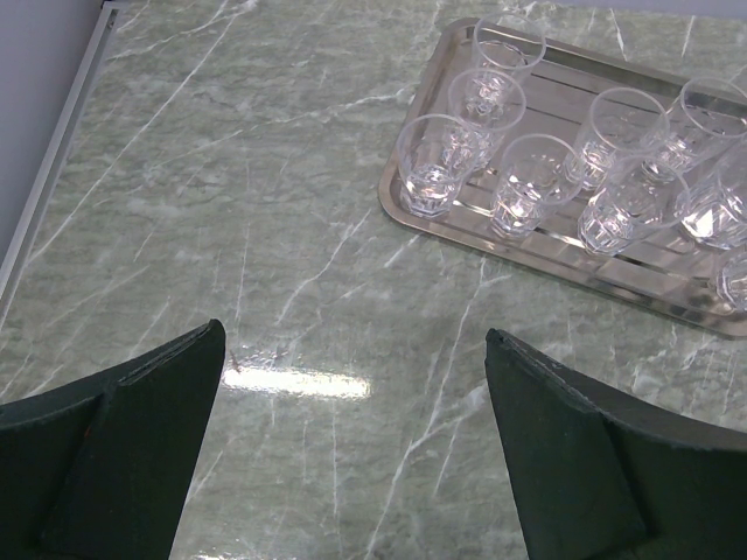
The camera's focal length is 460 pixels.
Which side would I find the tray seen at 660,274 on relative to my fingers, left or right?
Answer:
right
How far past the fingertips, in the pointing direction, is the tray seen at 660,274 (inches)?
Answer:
7.1
